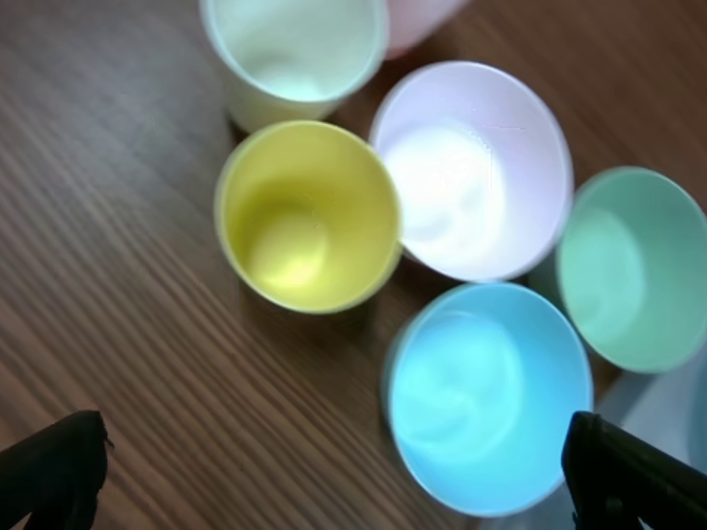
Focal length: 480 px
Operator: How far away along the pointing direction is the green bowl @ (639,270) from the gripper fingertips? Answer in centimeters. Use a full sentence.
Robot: In the pointing direction, the distance still to close between the jaws and the green bowl @ (639,270) is 22 centimeters.
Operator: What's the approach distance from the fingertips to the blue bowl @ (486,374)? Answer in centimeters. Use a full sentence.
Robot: The axial distance from the jaws to the blue bowl @ (486,374) is 16 centimeters.
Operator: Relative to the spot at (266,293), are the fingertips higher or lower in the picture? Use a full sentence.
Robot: The fingertips are lower in the picture.
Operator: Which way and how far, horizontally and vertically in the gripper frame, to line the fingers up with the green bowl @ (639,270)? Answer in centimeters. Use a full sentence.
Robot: The in-plane displacement from the gripper axis to the green bowl @ (639,270) amounts to 21 centimeters right and 7 centimeters down.
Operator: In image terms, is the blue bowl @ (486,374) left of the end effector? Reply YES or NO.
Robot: NO
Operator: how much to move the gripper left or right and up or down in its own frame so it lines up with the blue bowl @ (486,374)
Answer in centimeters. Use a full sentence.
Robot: In gripper coordinates, pointing the fingers straight at the blue bowl @ (486,374) calls for a shift of 9 centimeters right and 12 centimeters down.
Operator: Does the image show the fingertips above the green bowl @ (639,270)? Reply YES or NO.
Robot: NO.
